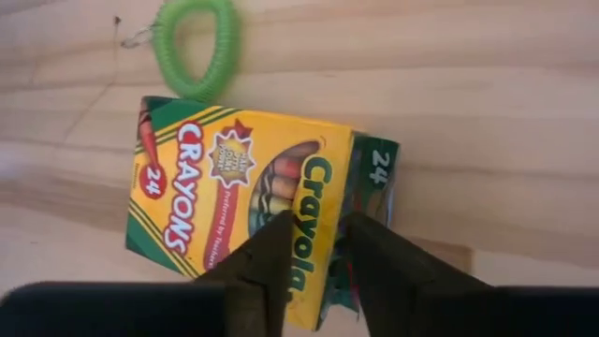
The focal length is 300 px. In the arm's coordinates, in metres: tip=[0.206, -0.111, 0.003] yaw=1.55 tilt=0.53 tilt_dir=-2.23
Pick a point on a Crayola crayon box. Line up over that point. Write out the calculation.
Crayola crayon box: pixel (253, 206)
Going straight down, the gripper lands at: (326, 222)
Error right in the picture ≈ -0.021 m
Error up in the picture ≈ 0.007 m
Picture right, in the arm's axes = (cos(yaw), sin(yaw)) = (cos(1.55), sin(1.55)) = (0.021, 1.000)
Picture up, in the arm's axes = (-sin(yaw), cos(yaw)) = (-1.000, 0.021)
Move = error right * picture right + error up * picture up = -0.021 * (0.021, 1.000) + 0.007 * (-1.000, 0.021) = (-0.007, -0.021) m
Goal = tip + move = (0.206, -0.111) + (-0.007, -0.021) = (0.199, -0.132) m
Distance to move = sqrt((-0.007)^2 + (-0.021)^2) = 0.022 m
Lined up before moving (within 0.02 m)? 0.022 >= 0.02, so no
